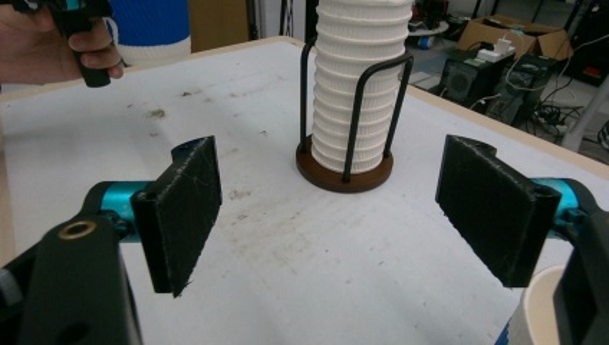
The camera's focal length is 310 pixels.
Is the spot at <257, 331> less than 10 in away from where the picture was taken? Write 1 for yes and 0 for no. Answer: 1
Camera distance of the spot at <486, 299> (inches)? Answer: 9.0 in
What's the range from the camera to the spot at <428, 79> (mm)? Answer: 1790 mm
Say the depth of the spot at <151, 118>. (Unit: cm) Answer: 41.8 cm
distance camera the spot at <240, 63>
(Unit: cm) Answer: 58.0 cm
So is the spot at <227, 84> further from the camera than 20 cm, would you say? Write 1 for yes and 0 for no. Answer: 1
